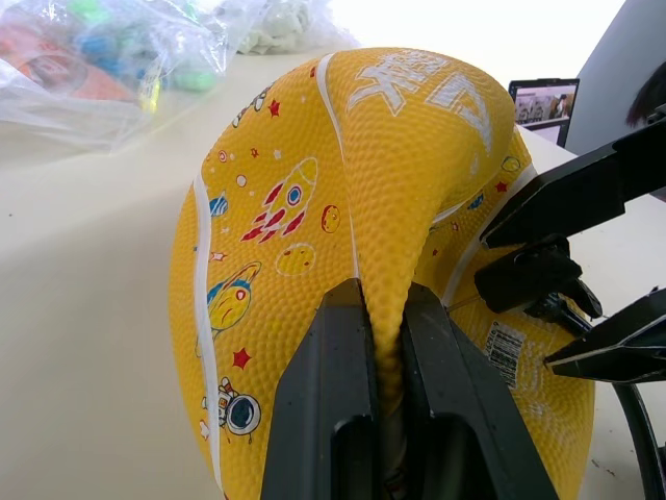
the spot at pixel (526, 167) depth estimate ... 15.8 cm.
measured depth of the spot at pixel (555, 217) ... 15.2 cm.
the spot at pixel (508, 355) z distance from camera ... 14.0 cm.
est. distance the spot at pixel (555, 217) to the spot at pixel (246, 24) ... 43.9 cm.
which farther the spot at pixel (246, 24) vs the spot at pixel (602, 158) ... The spot at pixel (246, 24).
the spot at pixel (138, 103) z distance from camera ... 32.7 cm.
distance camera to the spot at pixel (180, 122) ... 33.4 cm.
